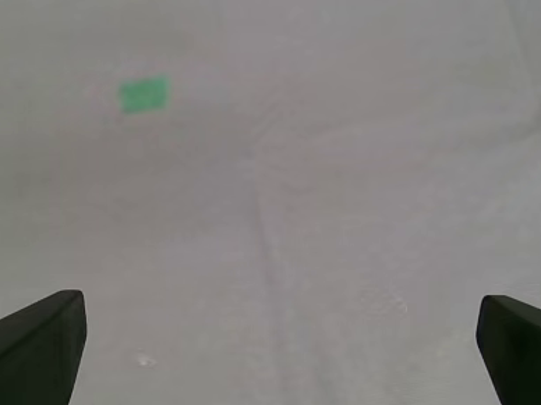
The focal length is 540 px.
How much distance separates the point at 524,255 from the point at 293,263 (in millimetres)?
128

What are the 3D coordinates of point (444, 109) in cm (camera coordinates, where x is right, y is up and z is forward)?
(10.2, 5.5, 32.7)

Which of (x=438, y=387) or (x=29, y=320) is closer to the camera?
(x=29, y=320)

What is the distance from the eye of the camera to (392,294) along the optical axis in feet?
0.964

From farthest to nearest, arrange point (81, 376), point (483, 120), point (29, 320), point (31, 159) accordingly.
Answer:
point (483, 120) > point (31, 159) > point (81, 376) > point (29, 320)

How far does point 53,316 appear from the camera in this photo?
8.8 cm

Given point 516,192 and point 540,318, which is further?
point 516,192

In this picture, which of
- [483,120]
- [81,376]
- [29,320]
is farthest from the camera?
[483,120]

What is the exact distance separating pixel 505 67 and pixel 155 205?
22.6 centimetres

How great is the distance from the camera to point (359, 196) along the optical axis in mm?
308

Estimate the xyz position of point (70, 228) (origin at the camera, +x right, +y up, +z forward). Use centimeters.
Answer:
(-11.1, -1.5, 29.2)

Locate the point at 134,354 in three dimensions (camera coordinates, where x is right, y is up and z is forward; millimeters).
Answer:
(-71, -80, 276)

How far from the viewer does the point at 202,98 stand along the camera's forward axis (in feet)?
1.050

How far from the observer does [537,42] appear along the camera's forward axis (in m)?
0.343

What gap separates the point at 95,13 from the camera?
0.332m

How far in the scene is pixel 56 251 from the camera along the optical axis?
28.9 centimetres

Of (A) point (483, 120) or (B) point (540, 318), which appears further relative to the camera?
(A) point (483, 120)

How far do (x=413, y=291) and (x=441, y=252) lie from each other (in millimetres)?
27

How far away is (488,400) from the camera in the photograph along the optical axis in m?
0.281

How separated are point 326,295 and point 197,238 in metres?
0.077

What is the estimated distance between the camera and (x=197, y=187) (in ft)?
0.998

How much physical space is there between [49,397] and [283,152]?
9.41 inches

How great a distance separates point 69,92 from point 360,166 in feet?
0.581
